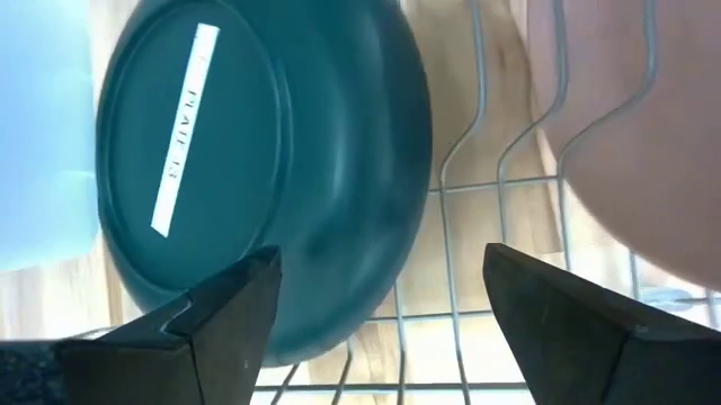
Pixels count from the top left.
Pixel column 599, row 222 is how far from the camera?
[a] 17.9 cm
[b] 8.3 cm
a
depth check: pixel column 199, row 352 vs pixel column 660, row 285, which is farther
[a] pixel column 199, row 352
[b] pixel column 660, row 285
b
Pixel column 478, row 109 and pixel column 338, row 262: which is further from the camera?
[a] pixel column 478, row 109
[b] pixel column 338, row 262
a
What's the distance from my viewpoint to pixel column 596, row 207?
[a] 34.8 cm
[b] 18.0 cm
b
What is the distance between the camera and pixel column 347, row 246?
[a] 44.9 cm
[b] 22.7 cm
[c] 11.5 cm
c
